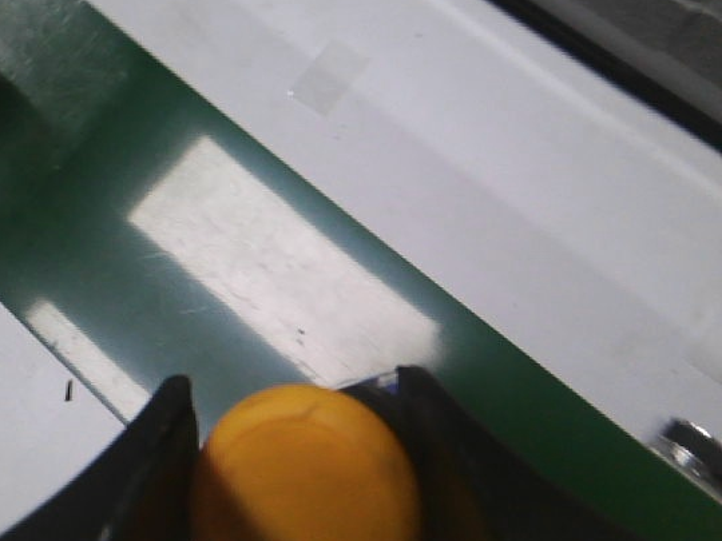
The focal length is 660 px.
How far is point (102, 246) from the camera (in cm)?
33.4
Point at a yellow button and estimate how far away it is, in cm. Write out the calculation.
Location: (308, 493)
Edges: (194, 482), (416, 482)
Apparent size = 416 - 194 = 222 px
Actual size: about 3.3 cm
Depth = focal length * actual size / apparent size = 660 * 3.3 / 222 = 9.8 cm
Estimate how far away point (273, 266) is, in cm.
32.1
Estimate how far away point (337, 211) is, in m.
0.321
